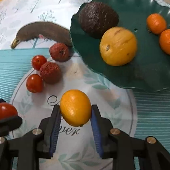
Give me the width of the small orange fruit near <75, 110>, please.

approx. 0.03 metres

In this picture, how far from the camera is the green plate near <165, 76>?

approx. 0.15 metres

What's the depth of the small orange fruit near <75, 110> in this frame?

approx. 0.10 metres

